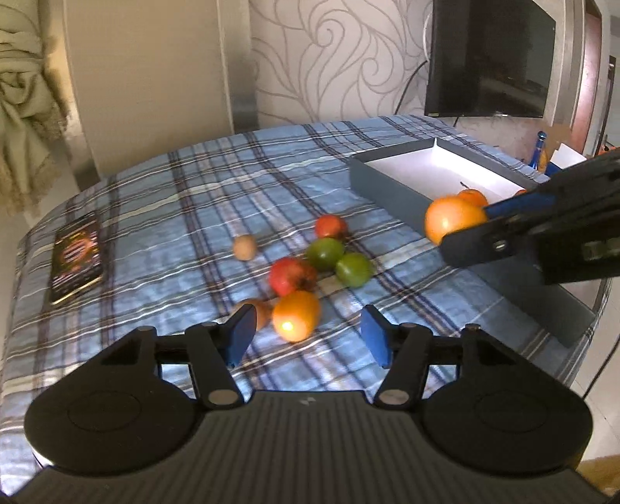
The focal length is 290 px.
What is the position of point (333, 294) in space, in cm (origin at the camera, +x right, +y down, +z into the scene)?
(1.9, 4.0, 22.8)

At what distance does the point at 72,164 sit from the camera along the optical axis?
0.403 m

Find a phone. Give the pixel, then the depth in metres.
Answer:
(75,258), 0.257 metres

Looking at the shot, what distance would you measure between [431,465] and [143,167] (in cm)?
48.2

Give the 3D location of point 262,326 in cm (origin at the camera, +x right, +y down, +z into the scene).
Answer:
(-3.3, 5.9, 20.0)

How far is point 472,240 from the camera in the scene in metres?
0.121

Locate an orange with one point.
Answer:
(296,315)

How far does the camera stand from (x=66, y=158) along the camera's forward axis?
0.389 meters

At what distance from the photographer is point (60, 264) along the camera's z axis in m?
0.249

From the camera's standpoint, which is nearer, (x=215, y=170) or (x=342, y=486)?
(x=342, y=486)

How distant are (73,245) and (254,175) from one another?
0.883 ft

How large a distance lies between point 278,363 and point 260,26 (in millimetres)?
612

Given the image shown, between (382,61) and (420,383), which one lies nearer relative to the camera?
(420,383)

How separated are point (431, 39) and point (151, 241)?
76.7 centimetres

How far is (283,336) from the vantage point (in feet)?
0.611

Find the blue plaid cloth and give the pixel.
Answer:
(194, 193)

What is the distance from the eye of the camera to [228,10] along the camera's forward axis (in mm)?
382

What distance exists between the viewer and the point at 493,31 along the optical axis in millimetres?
595

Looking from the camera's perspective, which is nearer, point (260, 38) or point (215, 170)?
point (215, 170)

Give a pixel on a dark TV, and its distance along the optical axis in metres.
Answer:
(489, 58), 0.658 metres

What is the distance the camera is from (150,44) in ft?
1.207
